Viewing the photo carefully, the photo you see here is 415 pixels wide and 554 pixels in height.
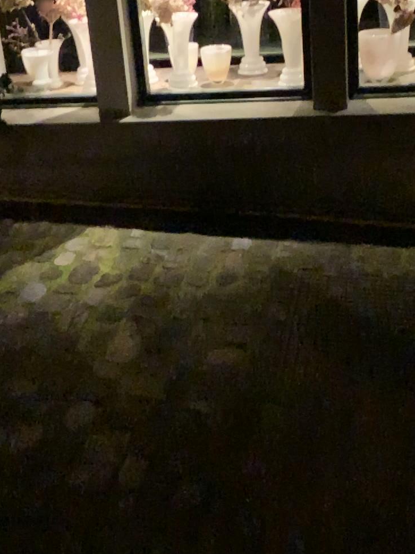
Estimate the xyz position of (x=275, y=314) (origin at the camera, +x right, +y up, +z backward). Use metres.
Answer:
(0.21, -0.11, -2.75)

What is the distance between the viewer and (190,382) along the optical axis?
242 centimetres

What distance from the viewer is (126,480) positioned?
2.07 metres

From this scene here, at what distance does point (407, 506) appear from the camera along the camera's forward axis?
1.97m

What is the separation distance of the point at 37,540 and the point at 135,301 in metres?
1.04

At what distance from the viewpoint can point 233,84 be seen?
3.43 metres

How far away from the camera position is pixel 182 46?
3.52m

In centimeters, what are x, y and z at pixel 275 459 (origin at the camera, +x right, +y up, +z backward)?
(16, -42, -213)

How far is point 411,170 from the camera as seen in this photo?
3.22 m

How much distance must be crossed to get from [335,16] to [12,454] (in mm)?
1935

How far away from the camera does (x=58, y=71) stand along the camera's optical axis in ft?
12.4

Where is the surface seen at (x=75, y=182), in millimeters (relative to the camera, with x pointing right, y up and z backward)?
(-507, 363, -3465)

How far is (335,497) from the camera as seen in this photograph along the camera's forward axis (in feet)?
6.58

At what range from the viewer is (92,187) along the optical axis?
3.45 m
